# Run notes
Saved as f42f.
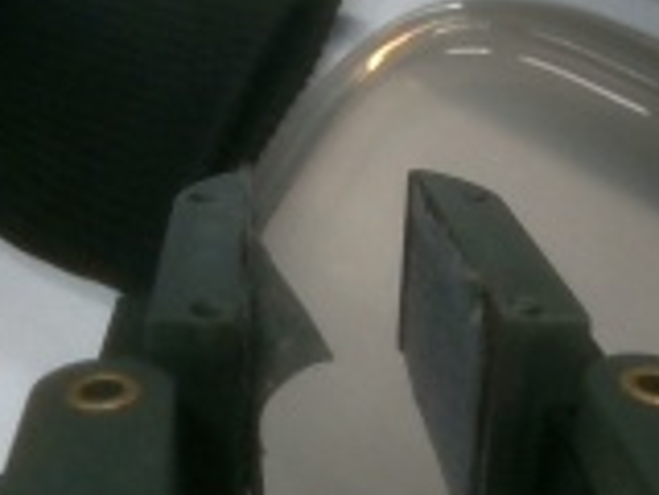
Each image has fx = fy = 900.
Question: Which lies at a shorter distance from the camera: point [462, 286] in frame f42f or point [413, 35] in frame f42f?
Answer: point [462, 286] in frame f42f

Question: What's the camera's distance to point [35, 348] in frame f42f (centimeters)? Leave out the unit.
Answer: 17.8

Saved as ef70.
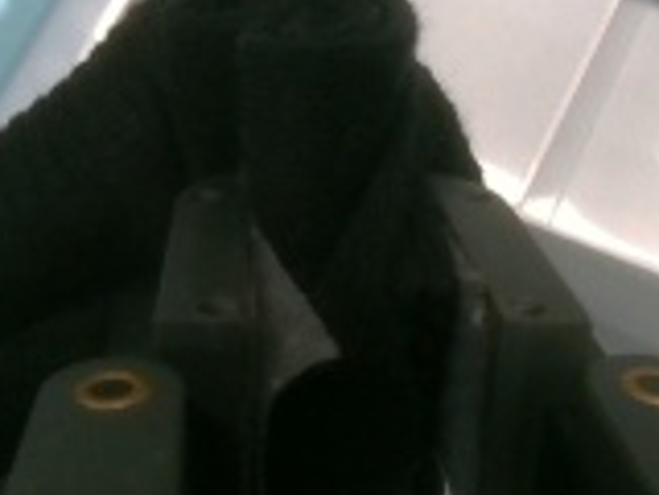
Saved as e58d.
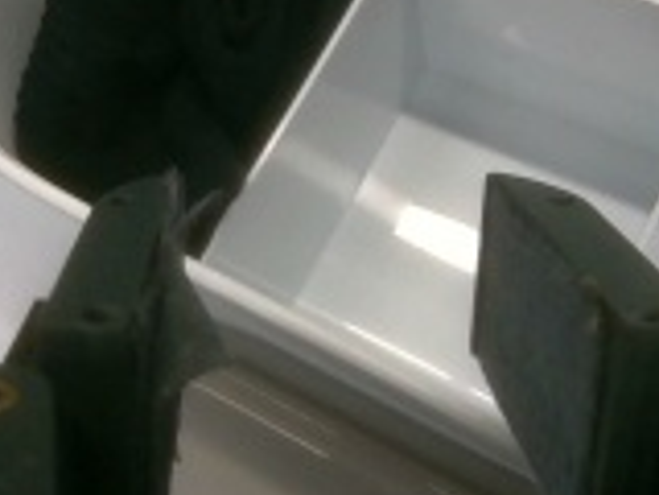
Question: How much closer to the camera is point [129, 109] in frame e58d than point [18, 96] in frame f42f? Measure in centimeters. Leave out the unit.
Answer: 2.5

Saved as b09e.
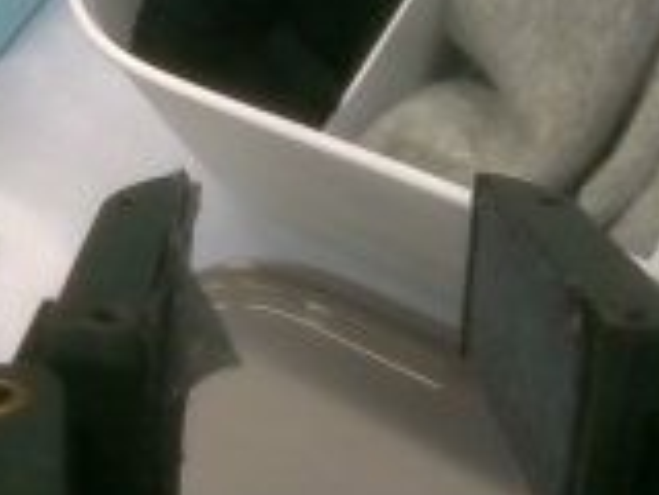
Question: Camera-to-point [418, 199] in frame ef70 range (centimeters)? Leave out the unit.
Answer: 9.0

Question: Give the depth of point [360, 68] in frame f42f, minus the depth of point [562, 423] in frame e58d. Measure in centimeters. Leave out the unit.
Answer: 8.7

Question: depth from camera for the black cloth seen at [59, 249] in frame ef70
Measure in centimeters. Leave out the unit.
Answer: 8.7

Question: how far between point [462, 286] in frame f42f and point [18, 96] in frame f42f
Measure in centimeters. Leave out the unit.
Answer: 13.8

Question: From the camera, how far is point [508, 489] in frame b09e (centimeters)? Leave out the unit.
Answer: 18.6

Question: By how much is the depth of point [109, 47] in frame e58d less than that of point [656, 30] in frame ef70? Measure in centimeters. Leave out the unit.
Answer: 2.9

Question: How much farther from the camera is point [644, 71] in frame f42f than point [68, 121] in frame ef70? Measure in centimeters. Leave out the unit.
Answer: 6.2

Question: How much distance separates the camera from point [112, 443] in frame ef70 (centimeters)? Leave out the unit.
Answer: 6.3

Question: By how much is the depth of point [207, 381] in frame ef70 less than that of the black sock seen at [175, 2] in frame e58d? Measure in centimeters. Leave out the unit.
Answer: 9.2

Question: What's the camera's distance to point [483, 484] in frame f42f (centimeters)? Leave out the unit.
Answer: 7.8

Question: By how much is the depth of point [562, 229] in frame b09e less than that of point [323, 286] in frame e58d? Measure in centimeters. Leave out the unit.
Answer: 11.1

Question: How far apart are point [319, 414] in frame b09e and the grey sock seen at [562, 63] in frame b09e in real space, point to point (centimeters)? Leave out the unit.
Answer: 9.2

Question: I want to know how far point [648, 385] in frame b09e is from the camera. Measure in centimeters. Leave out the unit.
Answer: 7.5

